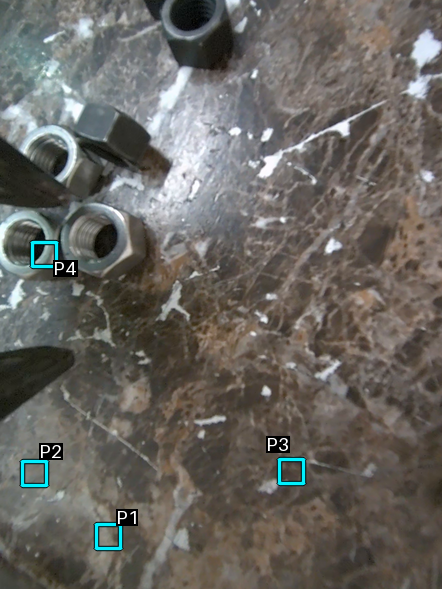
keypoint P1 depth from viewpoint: 11 cm.
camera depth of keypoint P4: 10 cm.
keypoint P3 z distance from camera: 9 cm.
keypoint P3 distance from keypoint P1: 7 cm.
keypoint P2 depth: 11 cm.
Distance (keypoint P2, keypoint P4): 8 cm.
